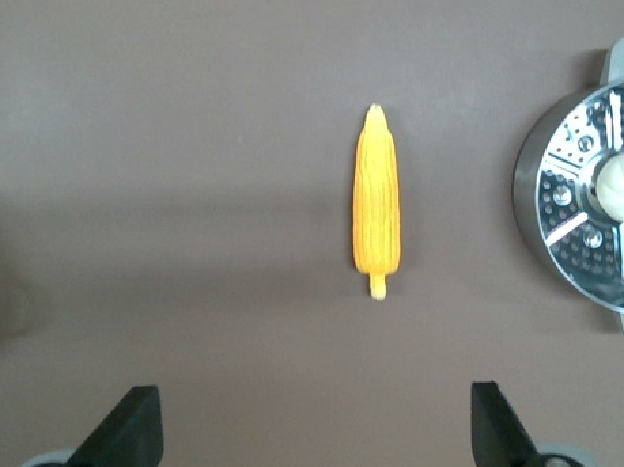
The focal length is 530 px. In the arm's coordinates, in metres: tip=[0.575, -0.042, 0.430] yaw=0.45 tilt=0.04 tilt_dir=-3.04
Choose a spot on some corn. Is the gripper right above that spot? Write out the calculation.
Corn: at (374, 194)
Going straight down, the gripper lands at: (352, 218)
Gap right in the image ≈ 0.022 m
Gap up in the image ≈ 0.026 m
Image right, in the arm's axes = (cos(yaw), sin(yaw)) = (cos(0.45), sin(0.45)) = (0.900, 0.435)
Image up, in the arm's axes = (-sin(yaw), cos(yaw)) = (-0.435, 0.900)
Move = gap right * image right + gap up * image up = 0.022 * (0.900, 0.435) + 0.026 * (-0.435, 0.900) = (0.008, 0.033) m
Goal = tip + move = (0.575, -0.042) + (0.008, 0.033) = (0.583, -0.009) m
Distance to move = sqrt(0.008^2 + 0.033^2) = 0.034 m
Lined up (within 0.02 m)? 0.034 >= 0.02, so no
